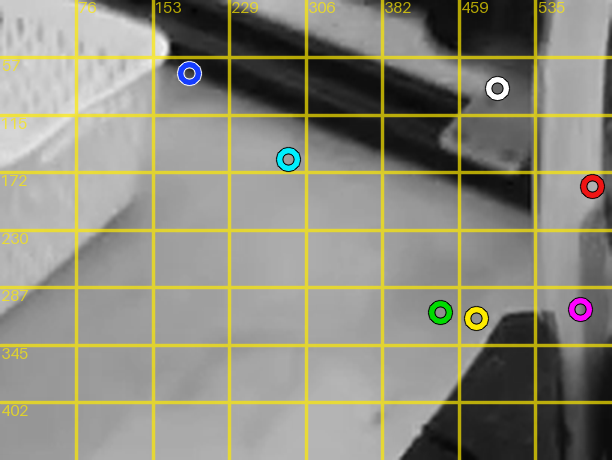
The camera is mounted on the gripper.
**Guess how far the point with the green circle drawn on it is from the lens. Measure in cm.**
46.2

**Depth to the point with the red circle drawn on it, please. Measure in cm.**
9.2

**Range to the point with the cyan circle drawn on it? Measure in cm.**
55.1

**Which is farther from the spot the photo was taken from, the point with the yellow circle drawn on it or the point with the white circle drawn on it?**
point with the white circle drawn on it

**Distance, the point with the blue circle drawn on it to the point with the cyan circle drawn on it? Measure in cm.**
10.4

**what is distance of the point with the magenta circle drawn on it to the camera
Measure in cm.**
9.4

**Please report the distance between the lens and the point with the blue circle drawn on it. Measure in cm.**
61.3

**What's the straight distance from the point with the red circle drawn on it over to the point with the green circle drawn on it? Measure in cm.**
37.4

